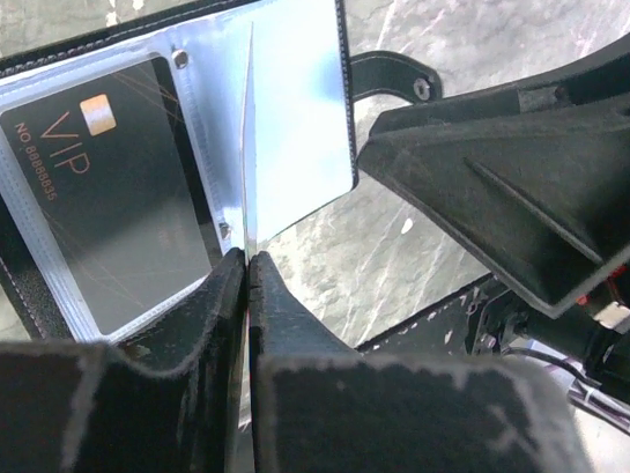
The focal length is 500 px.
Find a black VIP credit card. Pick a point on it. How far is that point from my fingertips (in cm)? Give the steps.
Where the fingertips would meet: at (248, 258), depth ≈ 14.9 cm
Black VIP credit card: at (98, 138), depth ≈ 15.5 cm
Ahead = object depth − fingertip depth = 15.5 − 14.9 = 0.6 cm
Right of the fingertips ≈ -4.7 cm
Down from the fingertips ≈ -3.6 cm
Distance = √(ahead² + right² + down²) = √(0.6² + (-4.7)² + (-3.6)²) = 6.0 cm
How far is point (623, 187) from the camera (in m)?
0.145
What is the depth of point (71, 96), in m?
0.146
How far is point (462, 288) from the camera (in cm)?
38.5
